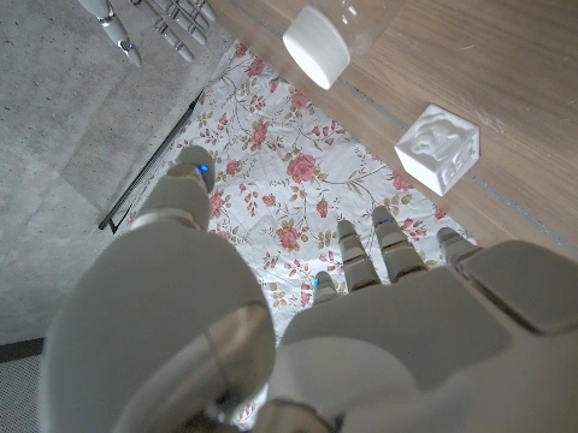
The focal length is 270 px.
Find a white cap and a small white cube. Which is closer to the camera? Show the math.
White cap: pixel (313, 40), depth ≈ 13.8 cm
Small white cube: pixel (438, 146), depth ≈ 25.3 cm
Comparison: 13.8 < 25.3
Answer: white cap
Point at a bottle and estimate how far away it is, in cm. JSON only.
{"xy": [337, 28], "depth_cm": 13.6}
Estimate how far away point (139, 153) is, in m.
1.013
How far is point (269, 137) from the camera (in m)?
0.797
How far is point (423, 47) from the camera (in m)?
0.212
